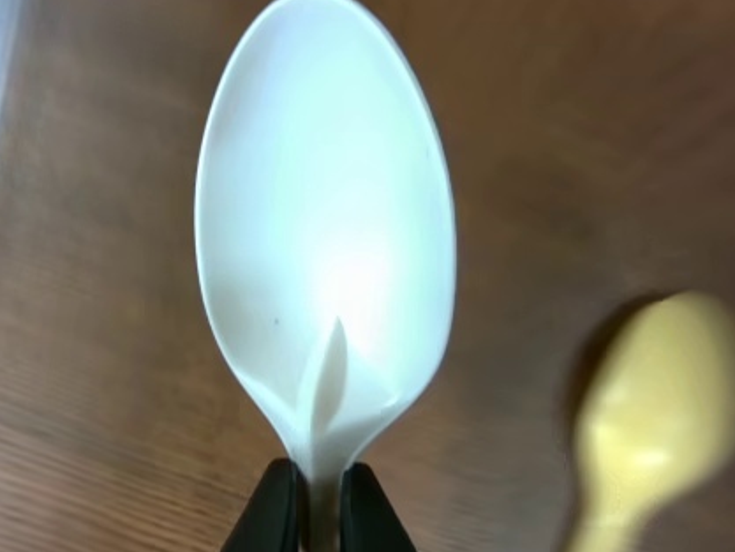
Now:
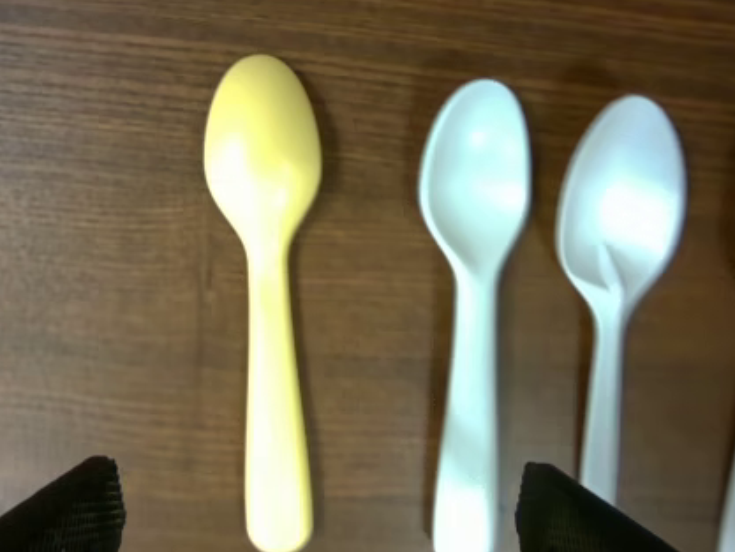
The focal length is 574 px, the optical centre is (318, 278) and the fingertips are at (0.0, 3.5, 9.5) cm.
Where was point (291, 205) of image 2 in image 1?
[671, 469]
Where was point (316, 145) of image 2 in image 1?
[720, 412]
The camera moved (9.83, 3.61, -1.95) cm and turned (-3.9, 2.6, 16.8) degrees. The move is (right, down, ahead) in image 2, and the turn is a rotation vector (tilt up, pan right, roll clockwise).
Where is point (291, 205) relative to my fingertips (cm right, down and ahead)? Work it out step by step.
In image 1: (671, 469)
Lens distortion: small
Corrected for the turn = (671, 469) rotated by (3.9, -2.6, -16.8) degrees = (664, 321)
Parallax in x = 664 − 291 = 373 px
Pixels from centre = 664 − 318 = 346 px
Depth = (focal length × move right − pixels from centre × move ahead) ÷ parallax = (574 × 9.83 − 346 × (-1.95)) ÷ 373 = (5642.42 − (-674.7)) ÷ 373 = 6317.12 ÷ 373 = 16.9 cm
Right of the camera = (x − centre x) × depth ÷ focal length = (291 − 318) × 16.9 ÷ 574 = -0.8 cm
Down from the camera = (y − centre y) × depth ÷ focal length = (205 − 278) × 16.9 ÷ 574 = -2.1 cm
Offset = (right, down, depth) − fingertips = (-0.8, -2.1, 16.9) − (0.0, 3.5, 9.5) = (-0.8, -5.6, 7.4) cm
Between the fingers? no
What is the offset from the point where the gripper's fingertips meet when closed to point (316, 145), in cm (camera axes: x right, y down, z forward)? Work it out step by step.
In image 1: (720, 412)
Lens distortion: small
Corrected for the turn = (720, 412) rotated by (3.9, -2.6, -16.8) degrees = (695, 255)
Parallax in x = 695 − 316 = 379 px
Pixels from centre = 695 − 318 = 377 px
Depth = (focal length × move right − pixels from centre × move ahead) ÷ parallax = (574 × 9.83 − 377 × (-1.95)) ÷ 379 = (5642.42 − (-735.15)) ÷ 379 = 6377.57 ÷ 379 = 16.8 cm
Right of the camera = (x − centre x) × depth ÷ focal length = (316 − 318) × 16.8 ÷ 574 = -0.1 cm
Down from the camera = (y − centre y) × depth ÷ focal length = (145 − 278) × 16.8 ÷ 574 = -3.9 cm
Offset = (right, down, depth) − fingertips = (-0.1, -3.9, 16.8) − (0.0, 3.5, 9.5) = (-0.1, -7.4, 7.3) cm
Between the fingers? no
